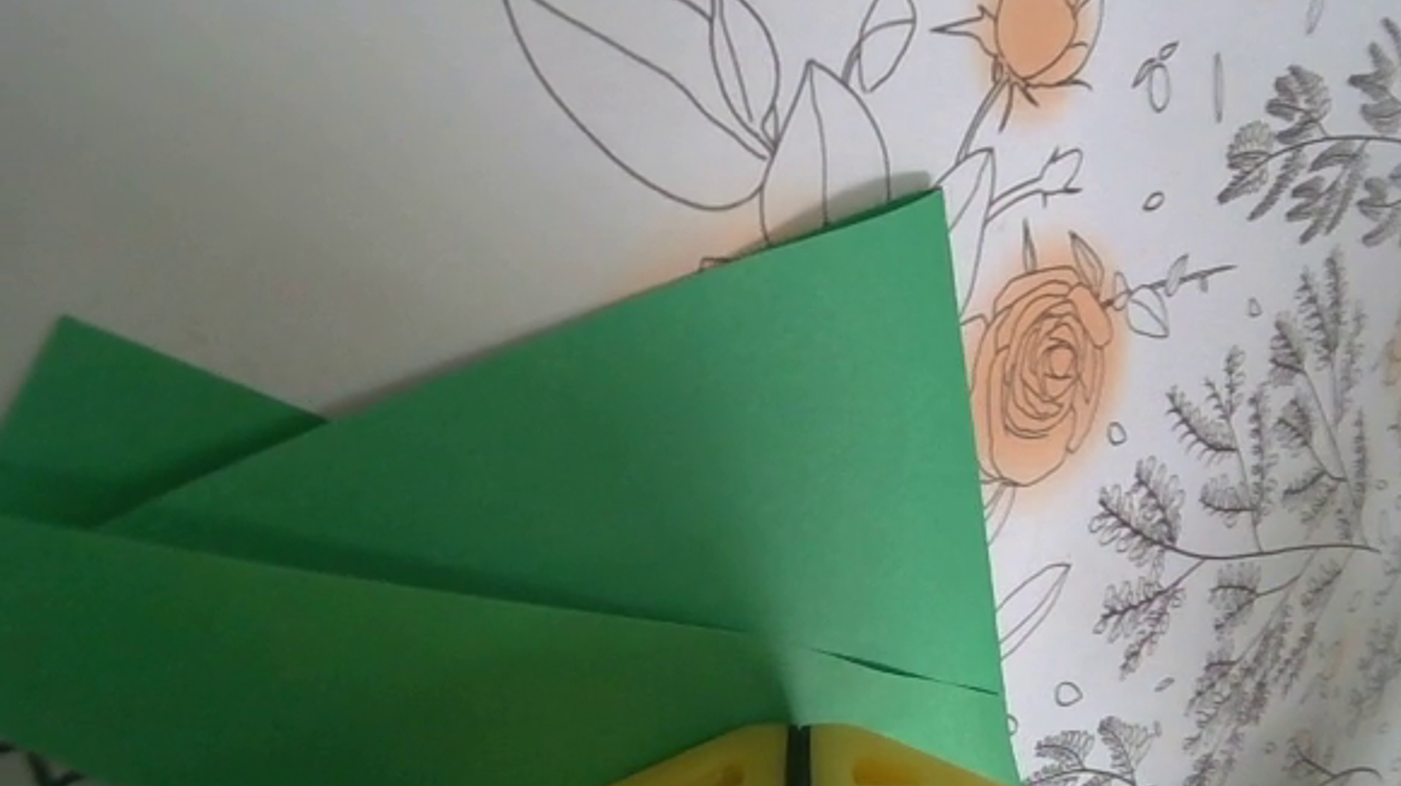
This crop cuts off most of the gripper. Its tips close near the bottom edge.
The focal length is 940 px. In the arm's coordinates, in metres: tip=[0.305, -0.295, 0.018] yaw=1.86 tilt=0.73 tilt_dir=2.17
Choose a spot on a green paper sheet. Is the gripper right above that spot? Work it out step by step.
Green paper sheet: at (114, 423)
Spot straight below the gripper: (784, 758)
Gap right in the image ≈ -0.050 m
Gap up in the image ≈ 0.044 m
Image right, in the arm's axes = (cos(yaw), sin(yaw)) = (cos(1.86), sin(1.86)) = (-0.285, 0.958)
Image up, in the arm's axes = (-sin(yaw), cos(yaw)) = (-0.958, -0.285)
Move = gap right × image right + gap up × image up = -0.050 × (-0.285, 0.958) + 0.044 × (-0.958, -0.285) = (-0.028, -0.060) m
Goal = tip + move = (0.305, -0.295) + (-0.028, -0.060) = (0.277, -0.355) m
Length of the move = √((-0.028)² + (-0.060)²) = 0.066 m
Lined up (within 0.02 m)? 0.066 ≥ 0.02, so no
